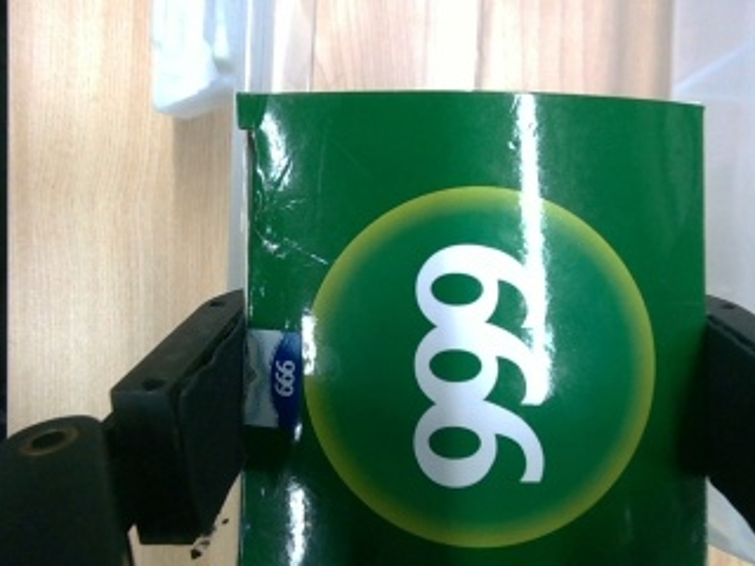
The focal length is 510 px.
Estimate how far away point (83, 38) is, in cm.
22.3
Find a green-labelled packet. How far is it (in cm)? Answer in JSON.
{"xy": [475, 246], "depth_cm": 7.6}
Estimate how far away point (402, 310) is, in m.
0.077
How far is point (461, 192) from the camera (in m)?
0.076
